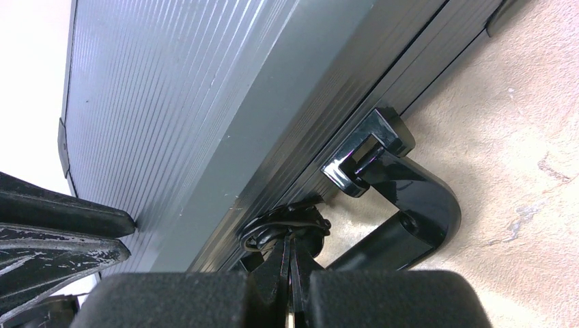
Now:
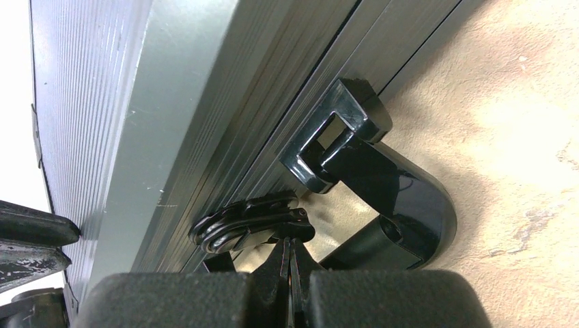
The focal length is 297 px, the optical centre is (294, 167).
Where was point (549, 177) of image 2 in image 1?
[533, 181]
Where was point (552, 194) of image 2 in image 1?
[536, 194]
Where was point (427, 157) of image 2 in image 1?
[436, 166]
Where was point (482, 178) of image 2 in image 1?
[481, 182]
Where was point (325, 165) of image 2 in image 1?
[359, 173]
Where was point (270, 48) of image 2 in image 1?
[336, 92]
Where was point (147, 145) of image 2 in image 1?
[234, 162]
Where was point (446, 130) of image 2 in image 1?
[451, 144]
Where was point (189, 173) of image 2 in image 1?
[259, 183]
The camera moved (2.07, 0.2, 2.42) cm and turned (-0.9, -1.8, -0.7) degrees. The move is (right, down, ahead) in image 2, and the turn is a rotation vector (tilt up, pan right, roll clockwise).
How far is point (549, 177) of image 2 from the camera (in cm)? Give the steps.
Same point in image 1: (533, 181)
Lens distortion: small
Corrected for the turn = (533, 181) rotated by (0.9, 1.8, 0.7) degrees = (548, 180)
Disparity in y = 180 − 177 = 3 px, too small to triangulate
Depth ≈ 9.3 cm
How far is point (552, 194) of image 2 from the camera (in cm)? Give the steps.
Same point in image 1: (536, 194)
Lens distortion: small
Corrected for the turn = (536, 194) rotated by (0.9, 1.8, 0.7) degrees = (551, 193)
Disparity in x = 551 − 552 = -1 px, too small to triangulate
Depth ≈ 9.2 cm
